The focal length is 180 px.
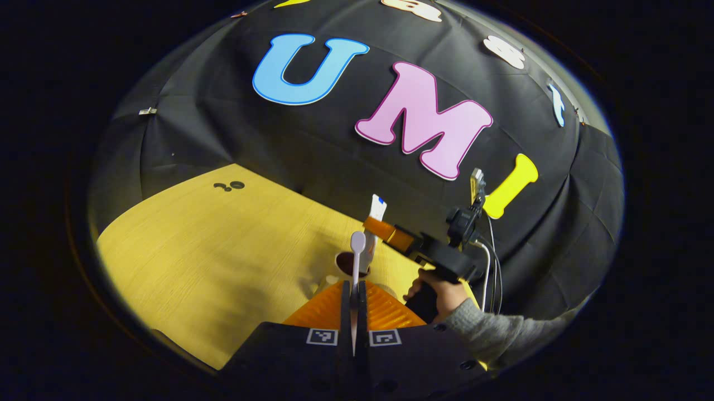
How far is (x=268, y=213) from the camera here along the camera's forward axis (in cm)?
48.6

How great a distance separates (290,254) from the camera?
1.288 feet

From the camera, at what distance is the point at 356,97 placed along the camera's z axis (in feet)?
1.327

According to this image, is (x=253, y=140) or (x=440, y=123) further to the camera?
(x=253, y=140)

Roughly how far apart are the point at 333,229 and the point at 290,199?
201mm

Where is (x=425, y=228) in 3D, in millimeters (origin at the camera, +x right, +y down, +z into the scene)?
(264, 100, 633)

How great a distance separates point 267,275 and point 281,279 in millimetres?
32

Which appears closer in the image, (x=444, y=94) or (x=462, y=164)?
(x=444, y=94)

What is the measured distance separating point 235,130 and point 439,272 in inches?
28.34

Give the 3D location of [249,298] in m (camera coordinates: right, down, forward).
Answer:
(-0.195, 0.195, 0.239)

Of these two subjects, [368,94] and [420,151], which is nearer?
[368,94]

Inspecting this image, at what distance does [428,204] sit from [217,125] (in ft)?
2.768

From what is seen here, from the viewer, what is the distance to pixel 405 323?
0.249 ft

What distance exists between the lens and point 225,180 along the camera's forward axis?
51.4 centimetres

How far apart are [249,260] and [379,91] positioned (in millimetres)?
571

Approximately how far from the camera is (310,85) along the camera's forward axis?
0.385m

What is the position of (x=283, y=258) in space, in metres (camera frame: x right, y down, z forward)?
(-0.167, 0.140, 0.373)

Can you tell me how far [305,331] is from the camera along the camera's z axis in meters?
0.062

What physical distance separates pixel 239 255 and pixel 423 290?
362 millimetres

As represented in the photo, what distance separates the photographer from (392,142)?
0.471m

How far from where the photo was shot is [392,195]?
22.51 inches
